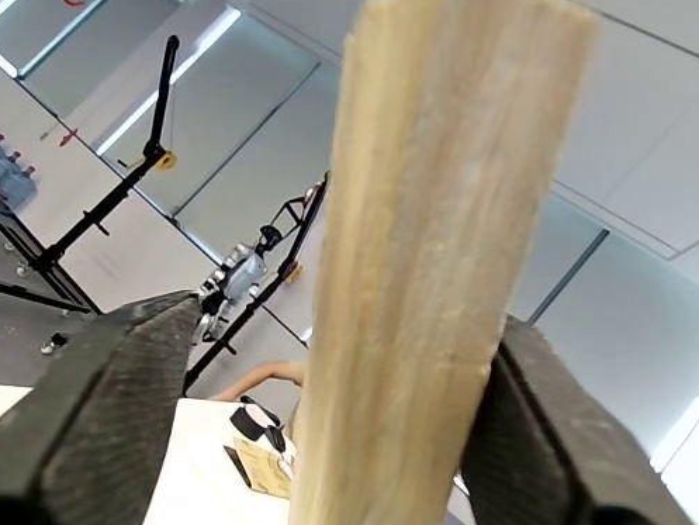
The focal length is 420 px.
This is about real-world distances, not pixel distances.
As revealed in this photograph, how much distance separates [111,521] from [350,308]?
4.8cm

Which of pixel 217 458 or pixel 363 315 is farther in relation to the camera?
pixel 217 458

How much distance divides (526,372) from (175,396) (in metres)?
0.066

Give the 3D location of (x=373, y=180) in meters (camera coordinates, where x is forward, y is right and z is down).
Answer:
(0.060, 0.003, -0.011)

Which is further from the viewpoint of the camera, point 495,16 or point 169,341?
point 169,341

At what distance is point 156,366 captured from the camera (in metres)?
0.076

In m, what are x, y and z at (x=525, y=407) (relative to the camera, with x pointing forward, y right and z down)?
(0.062, 0.025, 0.021)

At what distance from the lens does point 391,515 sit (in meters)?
0.077

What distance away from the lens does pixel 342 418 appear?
0.069m

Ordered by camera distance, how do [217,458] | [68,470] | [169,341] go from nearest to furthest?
1. [68,470]
2. [169,341]
3. [217,458]

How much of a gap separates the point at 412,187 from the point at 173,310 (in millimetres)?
54

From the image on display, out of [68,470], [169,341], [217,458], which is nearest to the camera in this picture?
[68,470]

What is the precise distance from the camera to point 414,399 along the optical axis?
0.067 metres

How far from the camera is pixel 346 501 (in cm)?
7.5

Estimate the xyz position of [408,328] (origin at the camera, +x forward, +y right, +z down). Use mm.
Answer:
(64, 9, 10)

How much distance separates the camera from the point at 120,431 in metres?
0.063

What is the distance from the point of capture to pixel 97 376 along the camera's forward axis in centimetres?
5.9

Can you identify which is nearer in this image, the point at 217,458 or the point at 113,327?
the point at 113,327

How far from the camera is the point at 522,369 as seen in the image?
0.068 m

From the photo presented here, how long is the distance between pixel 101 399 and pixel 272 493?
3.099 ft

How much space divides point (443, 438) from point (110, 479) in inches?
2.06

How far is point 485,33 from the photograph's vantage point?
0.055m

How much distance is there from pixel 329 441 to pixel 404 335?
0.94 inches
